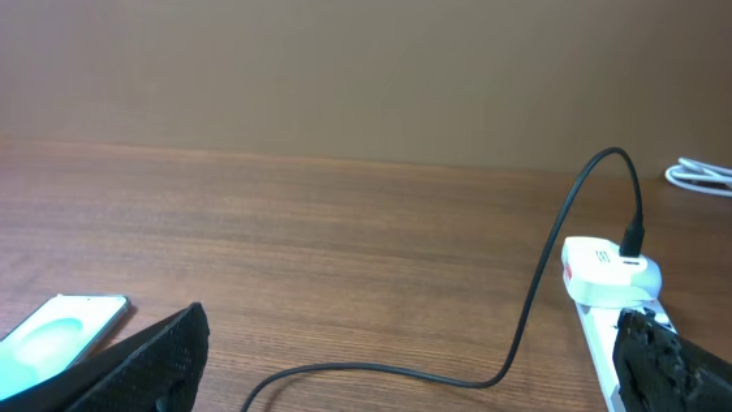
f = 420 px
Is the gripper going to be short of the phone even after moving 0.3 metres in the direction it points?
A) No
B) Yes
A)
To line the tool tip up with the phone, do you move up or down in the image?
A) up
B) down
B)
If the gripper were to line up with the phone, would it shift left or right?
A) right
B) left
B)
